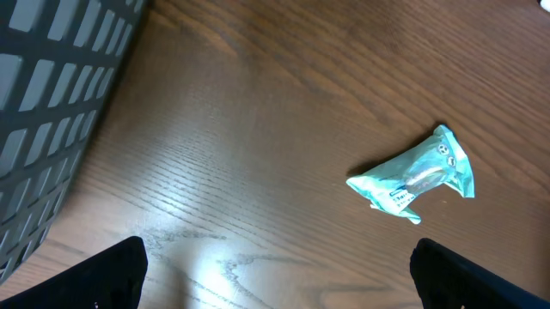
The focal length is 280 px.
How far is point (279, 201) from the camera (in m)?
0.310
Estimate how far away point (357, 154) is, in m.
0.311
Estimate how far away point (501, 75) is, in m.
0.314
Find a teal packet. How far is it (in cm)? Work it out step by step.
Pixel: (432, 166)
Endpoints: (375, 208), (466, 155)
Size in the image = √((466 − 375)² + (208 − 155)²) = 105 px
True size ≈ 11.0 cm
Distance from the camera = focal length × true size ÷ size in the image = 280 × 11.0 ÷ 105 = 29.3 cm
